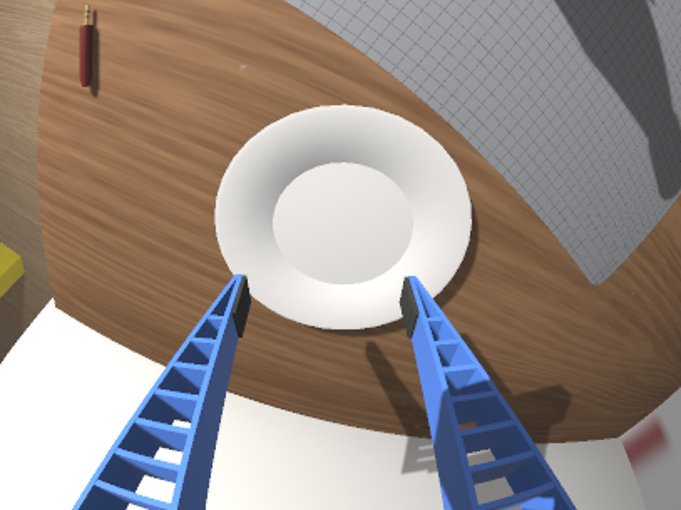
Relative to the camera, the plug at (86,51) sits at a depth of 13 cm.
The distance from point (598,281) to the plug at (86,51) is 43 cm.
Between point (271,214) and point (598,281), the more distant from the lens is point (598,281).
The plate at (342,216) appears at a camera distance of 19 cm.
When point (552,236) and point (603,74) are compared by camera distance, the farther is point (552,236).
